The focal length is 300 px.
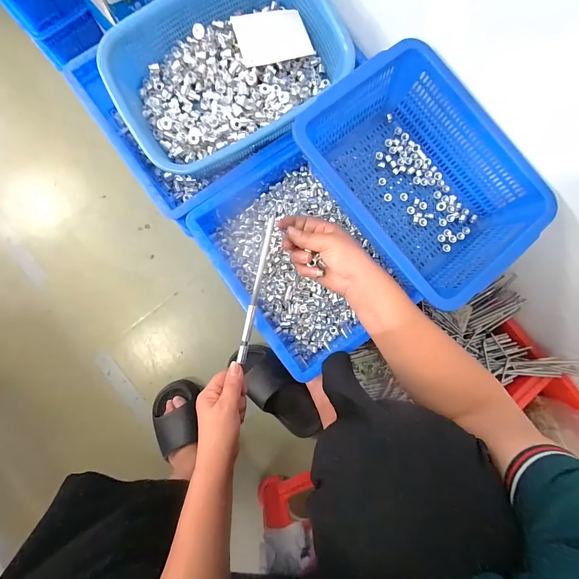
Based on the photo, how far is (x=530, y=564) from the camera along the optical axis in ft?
0.639

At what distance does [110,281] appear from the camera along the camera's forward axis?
76.3 centimetres

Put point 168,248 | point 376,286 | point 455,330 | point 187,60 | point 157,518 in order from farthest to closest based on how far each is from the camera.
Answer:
point 168,248 → point 455,330 → point 187,60 → point 157,518 → point 376,286

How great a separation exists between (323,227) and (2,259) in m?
0.855

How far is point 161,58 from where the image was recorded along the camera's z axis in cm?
49.2

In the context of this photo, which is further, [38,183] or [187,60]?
[38,183]

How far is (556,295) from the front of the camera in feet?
1.670

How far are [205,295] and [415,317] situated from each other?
54.1 cm

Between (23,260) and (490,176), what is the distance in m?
1.032

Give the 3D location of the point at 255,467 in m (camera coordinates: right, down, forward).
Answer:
(-0.081, 0.425, 0.718)

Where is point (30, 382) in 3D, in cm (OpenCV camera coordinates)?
(-64.5, 23.2, 74.8)

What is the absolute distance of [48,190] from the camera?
792 millimetres

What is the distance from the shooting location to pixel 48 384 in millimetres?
744

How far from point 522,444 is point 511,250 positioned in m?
0.245

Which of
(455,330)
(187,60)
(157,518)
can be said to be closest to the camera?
(157,518)

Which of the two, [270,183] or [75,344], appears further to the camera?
[75,344]

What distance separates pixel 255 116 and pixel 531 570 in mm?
581

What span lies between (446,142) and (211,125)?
36.3 cm

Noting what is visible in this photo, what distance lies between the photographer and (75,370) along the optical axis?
0.754 meters

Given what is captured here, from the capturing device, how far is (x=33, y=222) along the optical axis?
2.562ft

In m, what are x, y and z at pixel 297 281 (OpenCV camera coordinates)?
(0.012, -0.012, 0.472)

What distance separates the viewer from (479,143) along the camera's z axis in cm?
41.9

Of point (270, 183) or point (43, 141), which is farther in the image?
point (43, 141)
